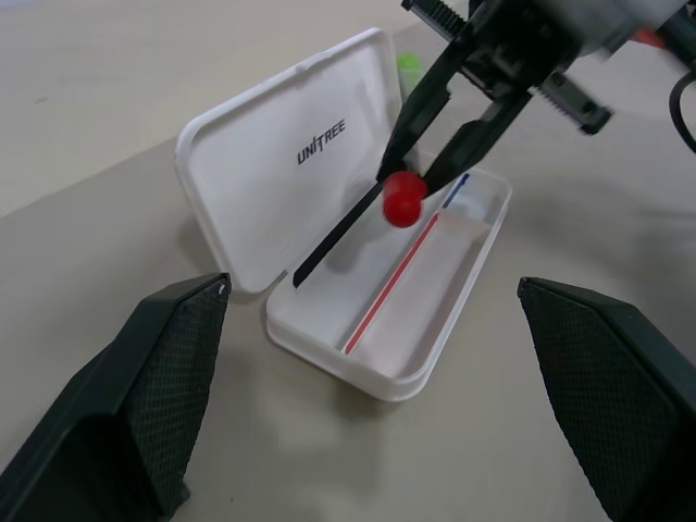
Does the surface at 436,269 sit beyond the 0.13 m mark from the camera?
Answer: Yes
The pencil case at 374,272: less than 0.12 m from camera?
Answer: No
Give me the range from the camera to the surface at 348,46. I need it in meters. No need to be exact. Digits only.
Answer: 0.20
